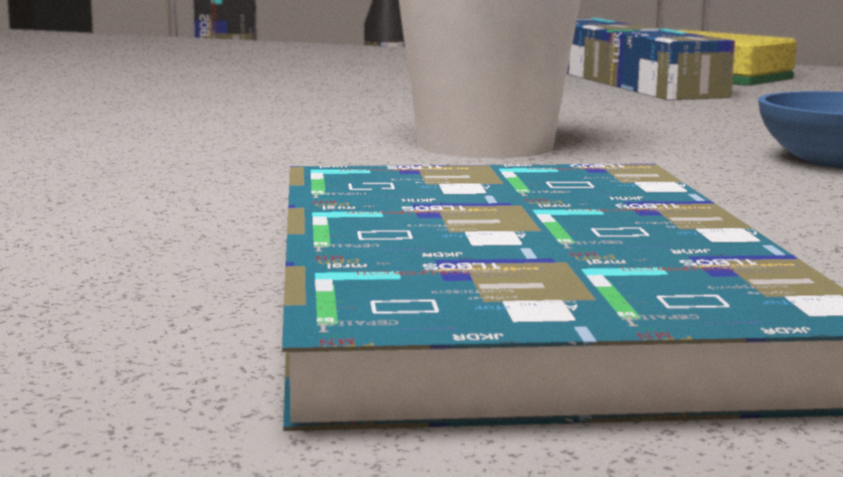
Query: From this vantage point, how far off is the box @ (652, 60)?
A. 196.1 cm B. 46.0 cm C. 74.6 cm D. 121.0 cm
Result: C
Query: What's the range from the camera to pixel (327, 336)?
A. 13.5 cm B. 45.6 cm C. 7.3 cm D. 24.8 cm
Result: D
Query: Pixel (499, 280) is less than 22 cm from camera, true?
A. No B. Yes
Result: A
